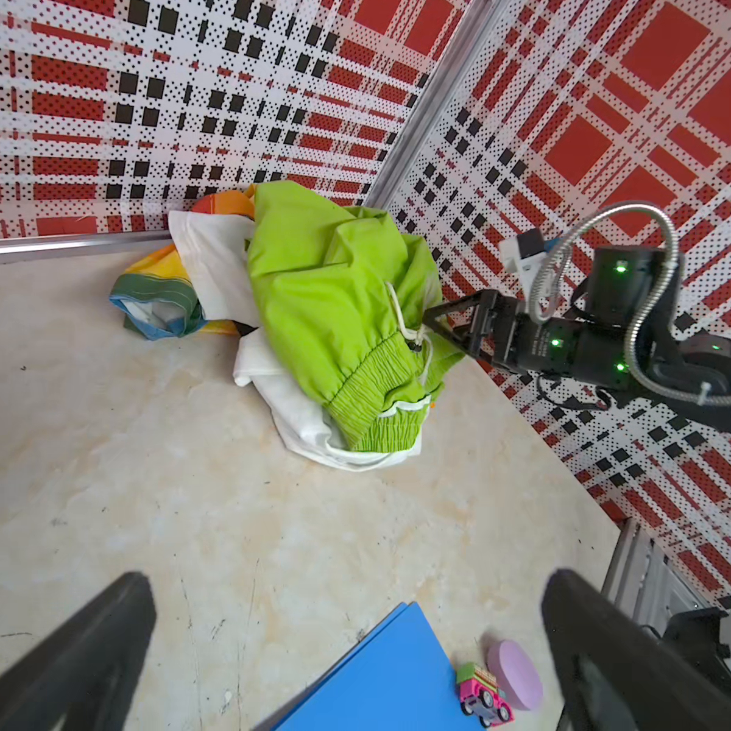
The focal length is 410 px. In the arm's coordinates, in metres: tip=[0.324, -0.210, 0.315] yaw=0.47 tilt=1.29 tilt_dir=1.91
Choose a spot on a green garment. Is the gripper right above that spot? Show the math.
Green garment: pixel (329, 252)
Where the gripper would land: below the picture
Error right in the picture ≈ 0.038 m
Error up in the picture ≈ 0.353 m
Picture right, in the arm's axes = (cos(yaw), sin(yaw)) = (cos(0.47), sin(0.47)) = (0.892, 0.453)
Picture up, in the arm's axes = (-sin(yaw), cos(yaw)) = (-0.453, 0.892)
Move = error right × picture right + error up × picture up = 0.038 × (0.892, 0.453) + 0.353 × (-0.453, 0.892) = (-0.126, 0.332) m
New position = tip + move = (0.324, -0.210) + (-0.126, 0.332) = (0.198, 0.122) m
Length of the move = √((-0.126)² + 0.332²) = 0.355 m
Lined up (within 0.02 m)? 0.355 ≥ 0.02, so no
